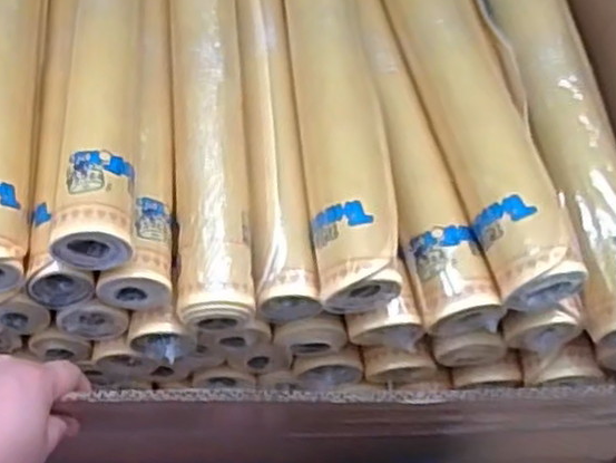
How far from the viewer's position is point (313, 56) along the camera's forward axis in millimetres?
737

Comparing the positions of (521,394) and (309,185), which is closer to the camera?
(521,394)

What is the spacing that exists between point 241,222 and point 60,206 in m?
0.156

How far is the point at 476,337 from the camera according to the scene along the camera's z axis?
0.716m

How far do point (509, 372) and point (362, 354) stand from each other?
0.134 meters

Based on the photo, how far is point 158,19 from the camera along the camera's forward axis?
29.59 inches

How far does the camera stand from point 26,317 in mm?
636

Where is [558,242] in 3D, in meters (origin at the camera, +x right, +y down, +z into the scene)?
(0.186, 0.011, 0.653)

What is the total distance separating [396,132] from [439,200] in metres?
0.079

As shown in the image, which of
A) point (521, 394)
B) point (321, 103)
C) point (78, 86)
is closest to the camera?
point (521, 394)

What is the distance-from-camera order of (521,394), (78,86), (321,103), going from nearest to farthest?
(521,394) < (78,86) < (321,103)

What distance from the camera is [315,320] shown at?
69.5cm

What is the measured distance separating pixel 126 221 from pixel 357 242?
7.28 inches

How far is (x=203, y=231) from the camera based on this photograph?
643mm

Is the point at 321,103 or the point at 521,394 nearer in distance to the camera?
the point at 521,394

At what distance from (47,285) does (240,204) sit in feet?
0.581

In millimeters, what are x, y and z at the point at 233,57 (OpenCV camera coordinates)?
(-74, -163, 735)

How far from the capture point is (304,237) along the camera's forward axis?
2.184ft

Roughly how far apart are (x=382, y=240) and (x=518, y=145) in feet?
0.543

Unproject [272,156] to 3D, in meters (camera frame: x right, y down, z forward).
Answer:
(-0.035, -0.066, 0.700)

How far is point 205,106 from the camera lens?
2.252 ft

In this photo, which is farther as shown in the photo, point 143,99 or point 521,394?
point 143,99

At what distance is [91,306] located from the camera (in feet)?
2.098
